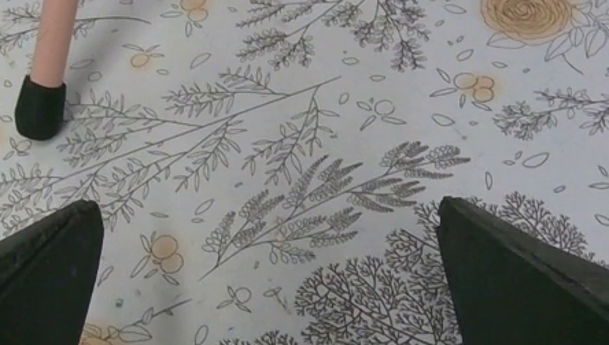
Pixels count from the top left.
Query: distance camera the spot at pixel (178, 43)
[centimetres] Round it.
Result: That's 28 cm.
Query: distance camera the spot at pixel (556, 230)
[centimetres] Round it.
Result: That's 22 cm.
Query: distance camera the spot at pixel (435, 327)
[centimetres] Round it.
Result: That's 21 cm.
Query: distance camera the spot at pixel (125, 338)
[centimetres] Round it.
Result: That's 21 cm.
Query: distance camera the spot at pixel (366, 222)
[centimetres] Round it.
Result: That's 23 cm.
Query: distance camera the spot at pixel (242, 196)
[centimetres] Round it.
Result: That's 23 cm.
